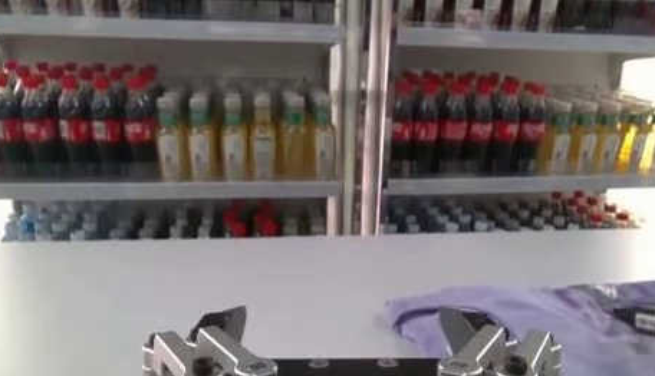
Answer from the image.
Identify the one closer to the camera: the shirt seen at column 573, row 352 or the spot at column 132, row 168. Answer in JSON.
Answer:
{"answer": "shirt seen at column 573, row 352"}
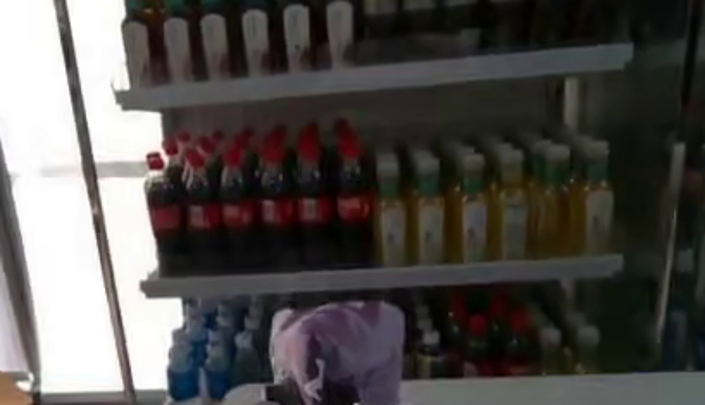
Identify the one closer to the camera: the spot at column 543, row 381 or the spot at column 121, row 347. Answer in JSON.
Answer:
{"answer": "spot at column 543, row 381"}
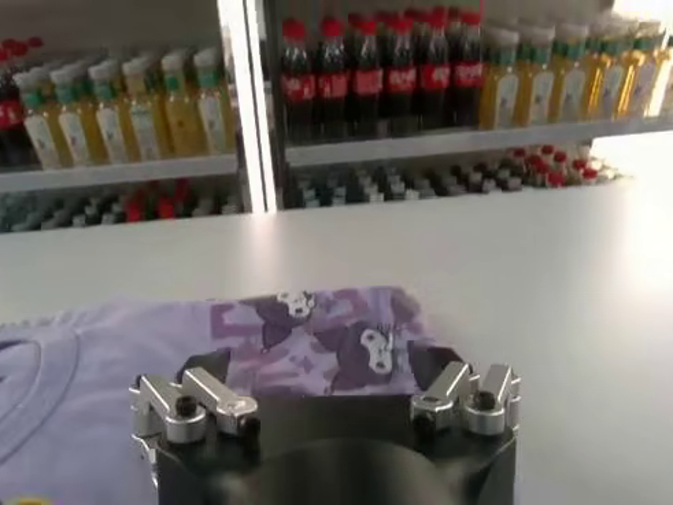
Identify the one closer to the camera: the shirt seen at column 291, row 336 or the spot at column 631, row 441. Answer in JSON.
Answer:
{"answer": "spot at column 631, row 441"}
